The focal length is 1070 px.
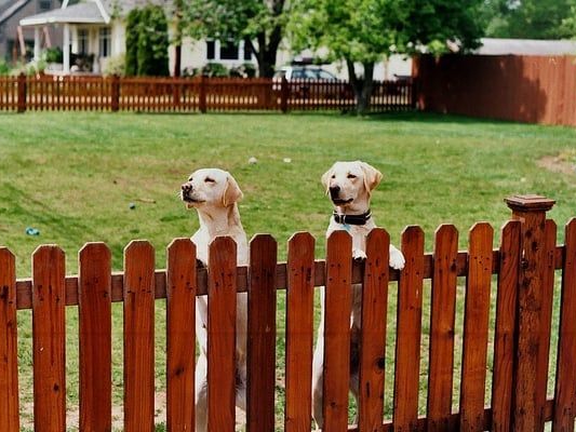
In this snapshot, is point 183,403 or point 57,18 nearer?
point 183,403

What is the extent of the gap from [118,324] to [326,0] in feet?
69.1

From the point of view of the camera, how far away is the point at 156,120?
24048mm

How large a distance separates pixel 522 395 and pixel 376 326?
2.89 ft

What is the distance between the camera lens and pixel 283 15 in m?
32.3

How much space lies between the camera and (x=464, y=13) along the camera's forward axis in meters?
29.2

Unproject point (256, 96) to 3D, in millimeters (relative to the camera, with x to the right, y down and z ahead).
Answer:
(-865, -3294, 29633)

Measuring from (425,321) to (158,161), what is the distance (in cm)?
869

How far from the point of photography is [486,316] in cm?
452

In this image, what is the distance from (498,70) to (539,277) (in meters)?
24.8

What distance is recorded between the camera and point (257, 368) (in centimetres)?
401

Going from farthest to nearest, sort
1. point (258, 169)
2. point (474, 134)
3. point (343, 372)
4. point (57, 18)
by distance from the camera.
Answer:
point (57, 18) → point (474, 134) → point (258, 169) → point (343, 372)

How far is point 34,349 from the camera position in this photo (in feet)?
11.7

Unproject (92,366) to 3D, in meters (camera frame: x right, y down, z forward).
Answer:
(-0.67, 0.52, 3.67)

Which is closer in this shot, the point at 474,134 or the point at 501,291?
the point at 501,291

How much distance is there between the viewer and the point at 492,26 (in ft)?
262

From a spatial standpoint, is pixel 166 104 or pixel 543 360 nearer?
pixel 543 360

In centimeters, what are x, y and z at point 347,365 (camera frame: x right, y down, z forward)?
(23, 59, 423)

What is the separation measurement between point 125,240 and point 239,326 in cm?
565

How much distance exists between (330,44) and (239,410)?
22.2 m

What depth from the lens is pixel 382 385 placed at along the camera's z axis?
432 cm

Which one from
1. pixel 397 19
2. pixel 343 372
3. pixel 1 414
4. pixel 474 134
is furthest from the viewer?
pixel 397 19

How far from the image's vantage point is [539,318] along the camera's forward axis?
4637mm
